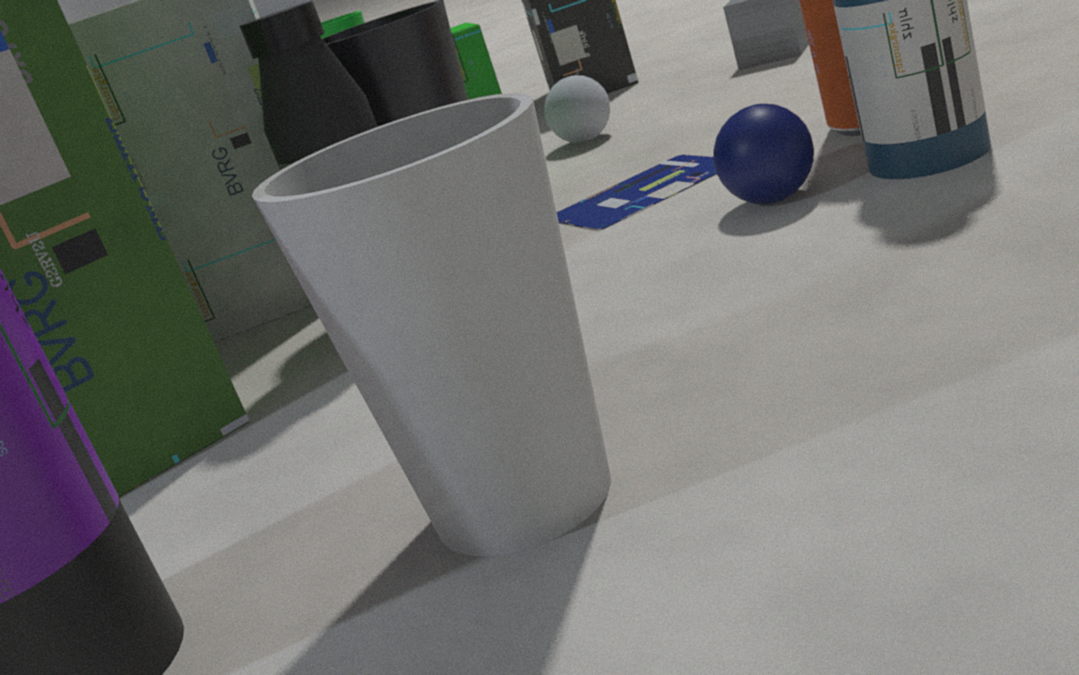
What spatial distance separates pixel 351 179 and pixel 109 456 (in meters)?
0.161

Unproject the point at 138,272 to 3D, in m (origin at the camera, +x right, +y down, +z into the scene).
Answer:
(-0.140, -0.023, 0.390)

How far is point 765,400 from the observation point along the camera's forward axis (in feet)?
1.022

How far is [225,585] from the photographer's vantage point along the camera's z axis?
31.1cm

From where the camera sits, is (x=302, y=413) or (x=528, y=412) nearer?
(x=528, y=412)

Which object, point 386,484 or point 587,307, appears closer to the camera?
point 386,484

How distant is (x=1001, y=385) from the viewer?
0.280 meters

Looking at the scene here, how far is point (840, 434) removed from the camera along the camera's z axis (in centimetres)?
28.3

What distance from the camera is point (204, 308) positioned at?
528 millimetres

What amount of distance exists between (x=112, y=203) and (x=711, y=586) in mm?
251

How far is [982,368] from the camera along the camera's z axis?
0.291 meters

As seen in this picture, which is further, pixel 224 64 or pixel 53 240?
pixel 224 64

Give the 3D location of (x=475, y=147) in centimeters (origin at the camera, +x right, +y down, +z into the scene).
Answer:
(-1.4, -4.1, 23.9)

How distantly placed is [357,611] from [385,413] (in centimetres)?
5.1

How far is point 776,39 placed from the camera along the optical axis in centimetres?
71.8

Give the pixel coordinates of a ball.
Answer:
[577, 109]

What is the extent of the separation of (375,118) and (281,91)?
5.2cm

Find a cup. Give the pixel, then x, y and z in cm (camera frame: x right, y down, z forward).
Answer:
(454, 315), at (-1.9, -0.5, 25.0)

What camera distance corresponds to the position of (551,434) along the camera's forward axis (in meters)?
0.270
